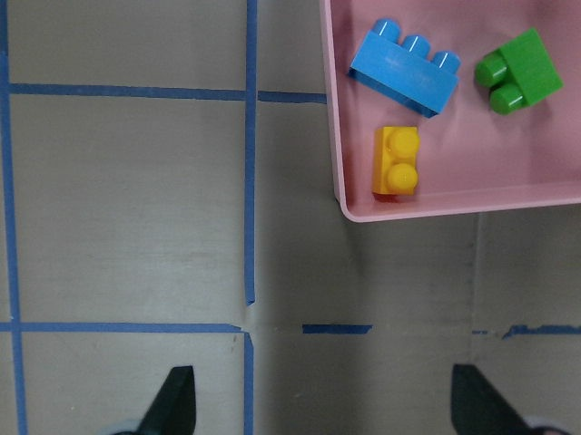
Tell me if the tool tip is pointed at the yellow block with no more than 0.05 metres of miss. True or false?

False

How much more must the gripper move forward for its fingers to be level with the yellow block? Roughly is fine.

About 0.22 metres, forward only.

